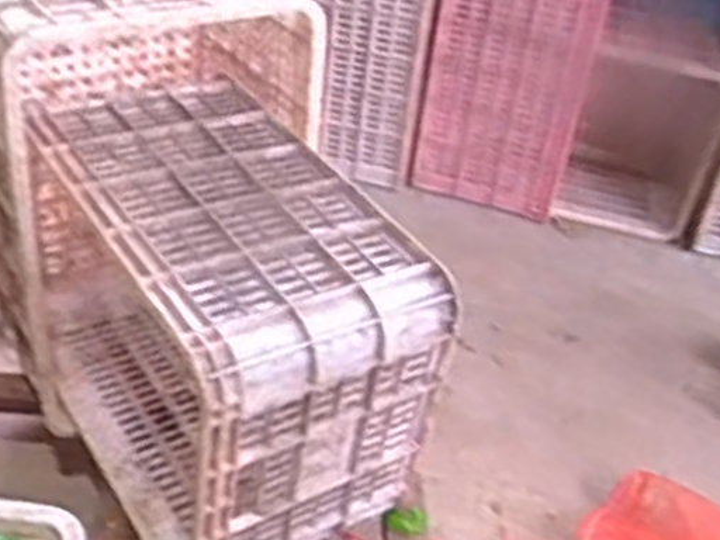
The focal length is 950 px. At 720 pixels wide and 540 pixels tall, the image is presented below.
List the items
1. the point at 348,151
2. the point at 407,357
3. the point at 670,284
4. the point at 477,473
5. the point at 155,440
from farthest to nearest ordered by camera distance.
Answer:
the point at 348,151 > the point at 670,284 > the point at 477,473 > the point at 155,440 > the point at 407,357

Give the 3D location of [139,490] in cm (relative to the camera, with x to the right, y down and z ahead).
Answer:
(-23.7, 23.7, 101.4)

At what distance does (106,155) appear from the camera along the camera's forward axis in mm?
971

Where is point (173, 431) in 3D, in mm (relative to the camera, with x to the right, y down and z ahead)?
(-212, 183, 1071)

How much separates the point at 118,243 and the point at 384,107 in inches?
25.40

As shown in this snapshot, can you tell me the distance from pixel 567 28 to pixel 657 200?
29.3 centimetres

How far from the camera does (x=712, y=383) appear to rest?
1231 millimetres

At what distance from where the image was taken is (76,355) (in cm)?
112.6

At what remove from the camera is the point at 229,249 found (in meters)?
0.877

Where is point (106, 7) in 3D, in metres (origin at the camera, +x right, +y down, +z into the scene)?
(-0.248, -0.256, 0.921)

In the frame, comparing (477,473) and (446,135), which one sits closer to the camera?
(477,473)

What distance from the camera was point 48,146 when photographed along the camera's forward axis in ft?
3.128

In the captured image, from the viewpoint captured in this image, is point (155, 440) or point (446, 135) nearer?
point (155, 440)

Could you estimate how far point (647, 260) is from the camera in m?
1.323

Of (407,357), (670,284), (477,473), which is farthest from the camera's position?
(670,284)

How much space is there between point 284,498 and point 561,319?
0.561 m

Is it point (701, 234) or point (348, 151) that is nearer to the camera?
point (701, 234)

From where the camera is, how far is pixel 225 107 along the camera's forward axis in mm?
1065

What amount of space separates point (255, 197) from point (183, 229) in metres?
0.085

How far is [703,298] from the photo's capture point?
1279mm

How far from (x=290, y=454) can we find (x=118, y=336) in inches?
14.96

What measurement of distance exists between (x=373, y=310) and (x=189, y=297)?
0.539 feet

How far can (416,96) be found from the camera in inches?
54.86
